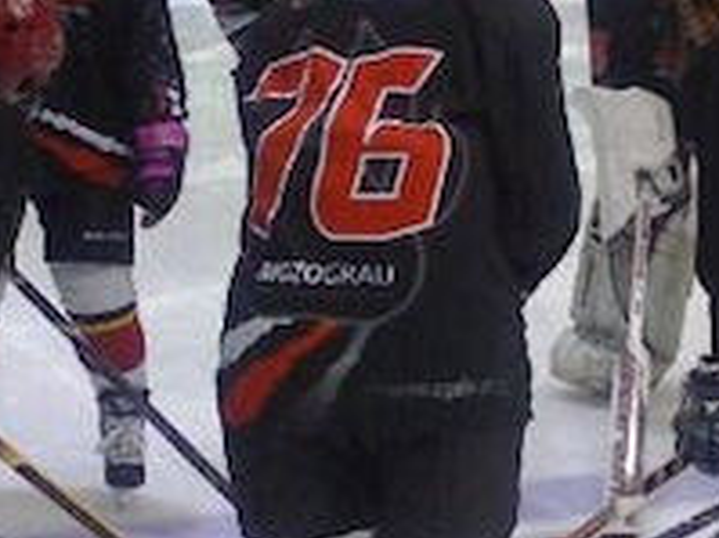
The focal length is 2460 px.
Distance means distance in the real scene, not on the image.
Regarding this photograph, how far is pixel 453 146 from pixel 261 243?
184mm

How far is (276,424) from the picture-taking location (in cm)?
199

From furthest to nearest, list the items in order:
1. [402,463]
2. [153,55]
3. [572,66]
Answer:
[572,66] → [153,55] → [402,463]

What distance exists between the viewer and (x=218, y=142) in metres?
6.10

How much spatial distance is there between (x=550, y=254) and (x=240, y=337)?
0.87 feet

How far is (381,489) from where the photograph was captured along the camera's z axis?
2.02 meters

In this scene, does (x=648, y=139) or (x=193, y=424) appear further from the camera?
(x=193, y=424)

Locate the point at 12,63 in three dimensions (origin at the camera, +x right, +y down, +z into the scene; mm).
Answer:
(-313, -186, 2245)

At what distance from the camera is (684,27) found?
7.96ft

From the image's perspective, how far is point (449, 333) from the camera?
6.45 ft

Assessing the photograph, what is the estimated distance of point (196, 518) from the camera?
327cm

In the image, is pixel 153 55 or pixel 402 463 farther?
pixel 153 55

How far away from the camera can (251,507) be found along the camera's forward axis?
2.02 meters

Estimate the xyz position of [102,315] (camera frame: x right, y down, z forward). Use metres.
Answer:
(-0.35, 0.06, 3.42)

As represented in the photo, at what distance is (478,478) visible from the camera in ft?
6.51

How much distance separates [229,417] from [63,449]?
5.33 ft

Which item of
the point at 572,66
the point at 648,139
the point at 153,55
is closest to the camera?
the point at 648,139

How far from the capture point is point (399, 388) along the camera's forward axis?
196 centimetres

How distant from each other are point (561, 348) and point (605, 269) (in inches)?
7.0

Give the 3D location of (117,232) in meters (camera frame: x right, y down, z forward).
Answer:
(-0.33, -0.05, 3.40)

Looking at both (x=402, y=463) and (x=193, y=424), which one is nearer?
(x=402, y=463)

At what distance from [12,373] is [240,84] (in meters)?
2.00

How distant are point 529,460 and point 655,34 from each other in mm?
646
